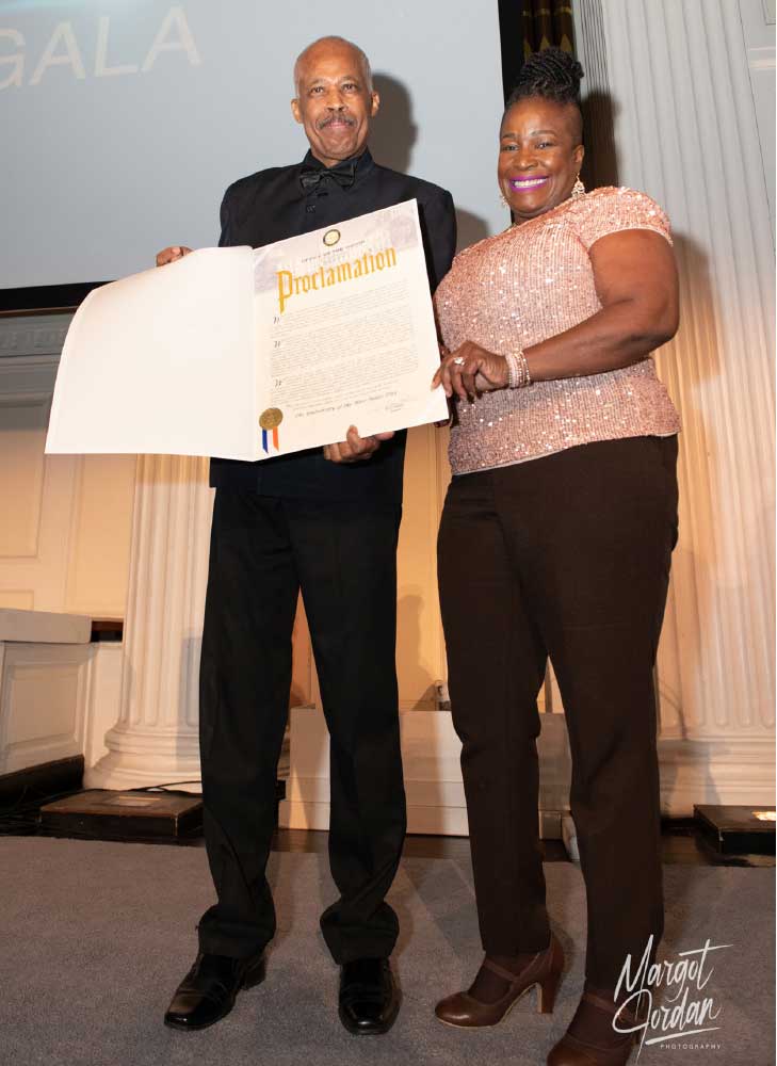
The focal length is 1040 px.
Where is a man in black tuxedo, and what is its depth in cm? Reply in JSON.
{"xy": [336, 582], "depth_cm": 189.6}
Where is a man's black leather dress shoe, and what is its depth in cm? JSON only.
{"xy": [211, 989], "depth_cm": 177.8}
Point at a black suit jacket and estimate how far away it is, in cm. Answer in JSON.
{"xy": [303, 214], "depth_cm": 202.6}
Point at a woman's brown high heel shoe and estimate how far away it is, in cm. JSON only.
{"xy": [517, 987], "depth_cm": 175.9}
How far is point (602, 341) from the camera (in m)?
1.642
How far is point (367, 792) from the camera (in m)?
1.880
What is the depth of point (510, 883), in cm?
175.3
